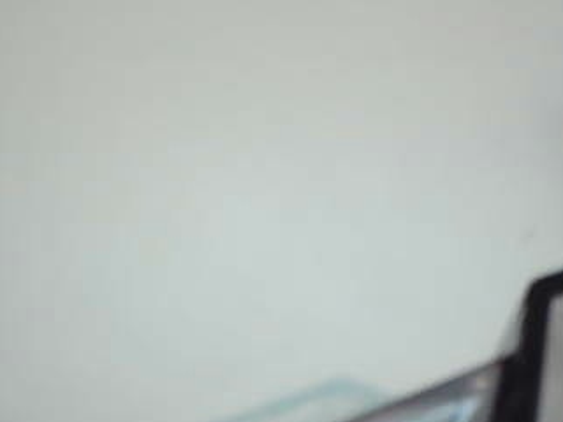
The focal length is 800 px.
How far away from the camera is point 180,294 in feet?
0.609

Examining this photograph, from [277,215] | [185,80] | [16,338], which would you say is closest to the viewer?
[16,338]

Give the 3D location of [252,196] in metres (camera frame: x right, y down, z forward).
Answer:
(-0.007, -0.004, 0.204)

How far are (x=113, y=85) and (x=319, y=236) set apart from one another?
0.240 ft

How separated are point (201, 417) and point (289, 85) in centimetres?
10.1

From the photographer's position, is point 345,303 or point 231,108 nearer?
point 345,303

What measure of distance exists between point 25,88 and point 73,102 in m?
0.014

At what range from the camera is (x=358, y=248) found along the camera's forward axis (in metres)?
0.199

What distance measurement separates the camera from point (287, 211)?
0.667 feet

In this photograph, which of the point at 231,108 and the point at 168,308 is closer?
the point at 168,308

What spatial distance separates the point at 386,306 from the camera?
19.1cm

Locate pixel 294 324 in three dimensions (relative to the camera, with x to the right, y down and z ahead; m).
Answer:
(0.003, 0.026, 0.185)

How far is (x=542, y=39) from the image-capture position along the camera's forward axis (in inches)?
9.94

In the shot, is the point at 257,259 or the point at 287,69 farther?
the point at 287,69

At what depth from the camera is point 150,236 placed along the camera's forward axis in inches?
7.63

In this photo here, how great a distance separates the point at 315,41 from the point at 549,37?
2.93 inches

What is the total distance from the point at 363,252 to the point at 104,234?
0.064m

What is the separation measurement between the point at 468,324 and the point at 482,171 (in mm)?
47

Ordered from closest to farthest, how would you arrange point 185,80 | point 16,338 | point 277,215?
1. point 16,338
2. point 277,215
3. point 185,80

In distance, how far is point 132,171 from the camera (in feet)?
0.670

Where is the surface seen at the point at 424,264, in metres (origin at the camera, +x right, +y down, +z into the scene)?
(0.035, 0.013, 0.199)

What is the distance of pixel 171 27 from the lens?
0.777 ft

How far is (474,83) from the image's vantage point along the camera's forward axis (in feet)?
0.780
